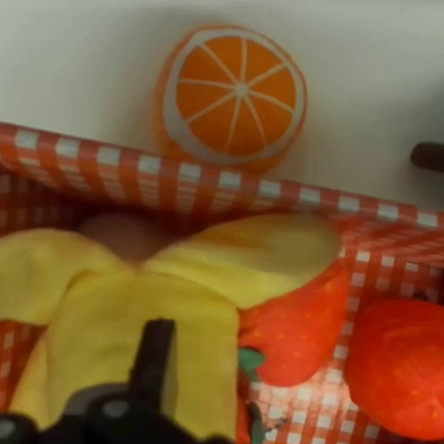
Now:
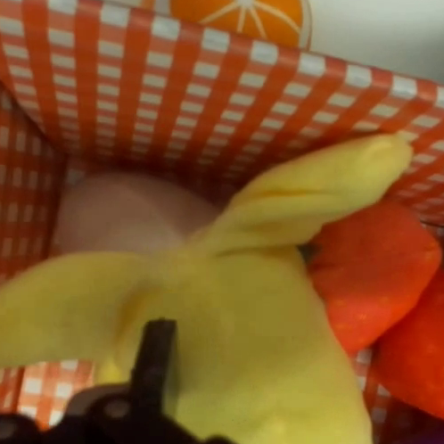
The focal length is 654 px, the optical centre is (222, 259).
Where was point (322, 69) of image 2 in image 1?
[278, 192]
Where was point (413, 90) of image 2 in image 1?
[356, 207]
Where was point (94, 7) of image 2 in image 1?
[91, 152]
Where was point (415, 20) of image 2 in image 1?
[413, 78]
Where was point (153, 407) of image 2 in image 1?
on the gripper
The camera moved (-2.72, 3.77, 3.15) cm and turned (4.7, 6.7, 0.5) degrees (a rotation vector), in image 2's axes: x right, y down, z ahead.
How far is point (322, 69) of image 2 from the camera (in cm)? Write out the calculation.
Match in image 1: (278, 192)
Lens distortion: small
Without the rotation = (278, 192) rotated by (-4.7, -6.7, -0.5) degrees = (201, 246)
Parallax in y = 246 - 69 = 177 px
Pixels from centre = 246 - 259 = -13 px
Depth = (focal length · move down - pixels from centre · move ahead) / parallax = (654 · 3.77 - (-13) · 3.15) / 177 = (2465.58 - (-40.95)) / 177 = 2506.53 / 177 = 14.2 cm
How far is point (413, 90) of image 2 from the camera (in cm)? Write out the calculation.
Match in image 1: (356, 207)
Lens distortion: small
Without the rotation = (356, 207) rotated by (-4.7, -6.7, -0.5) degrees = (277, 260)
Parallax in y = 260 - 90 = 170 px
Pixels from centre = 260 - 259 = 1 px
Depth = (focal length · move down - pixels from centre · move ahead) / parallax = (654 · 3.77 - 1 · 3.15) / 170 = (2465.58 - 3.15) / 170 = 2462.43 / 170 = 14.5 cm
